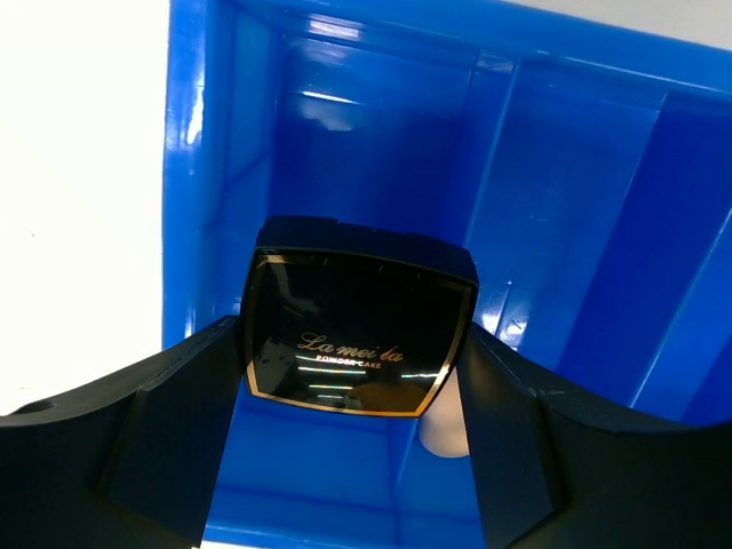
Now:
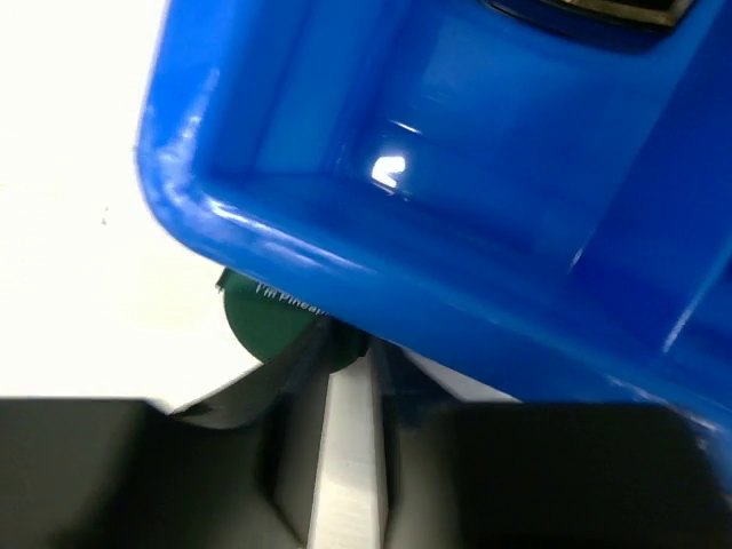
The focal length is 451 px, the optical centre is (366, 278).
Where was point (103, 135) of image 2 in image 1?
[89, 355]
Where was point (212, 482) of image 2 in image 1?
on the gripper
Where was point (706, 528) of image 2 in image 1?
on the gripper
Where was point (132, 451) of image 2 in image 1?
on the gripper
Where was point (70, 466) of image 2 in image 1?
on the gripper
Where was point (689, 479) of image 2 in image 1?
on the gripper
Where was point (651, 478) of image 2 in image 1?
on the gripper
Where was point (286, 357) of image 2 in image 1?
on the gripper
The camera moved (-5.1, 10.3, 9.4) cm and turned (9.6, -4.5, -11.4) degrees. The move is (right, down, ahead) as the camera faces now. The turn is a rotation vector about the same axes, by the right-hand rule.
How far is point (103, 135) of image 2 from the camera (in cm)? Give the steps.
In image 1: (89, 355)
Lens distortion: small
Without the rotation = (89, 355) rotated by (-9.6, 4.5, 11.4) degrees = (111, 377)
Shift in y = 377 - 135 = 242 px
Pixels from centre = 377 - 278 = 99 px
Depth = (focal length * move down - pixels from centre * move ahead) / shift = (451 * 10.3 - 99 * 9.4) / 242 = (4645.3 - 930.6) / 242 = 3714.7 / 242 = 15.3 cm
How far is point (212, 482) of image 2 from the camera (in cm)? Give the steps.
In image 1: it moves with the camera, so can't triangulate
Depth ≈ 4.9 cm
